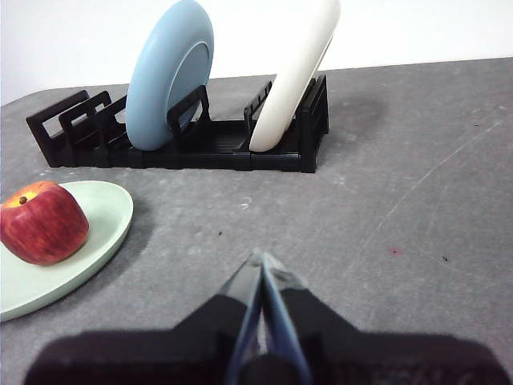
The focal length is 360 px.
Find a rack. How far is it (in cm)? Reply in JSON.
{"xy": [91, 139], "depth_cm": 54.4}
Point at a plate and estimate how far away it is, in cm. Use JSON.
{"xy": [30, 286], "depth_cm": 32.7}
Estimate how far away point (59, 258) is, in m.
0.335
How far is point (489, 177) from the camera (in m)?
0.360
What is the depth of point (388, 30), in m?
0.678
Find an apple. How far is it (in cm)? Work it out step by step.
Pixel: (43, 222)
Opposite edges: (18, 192), (65, 258)
Size in the image = sqrt((65 - 18)^2 + (258 - 192)^2) = 81 px
Actual size ≈ 7.2 cm
Depth = focal length * actual size / size in the image = 360 * 7.2 / 81 = 32.0 cm
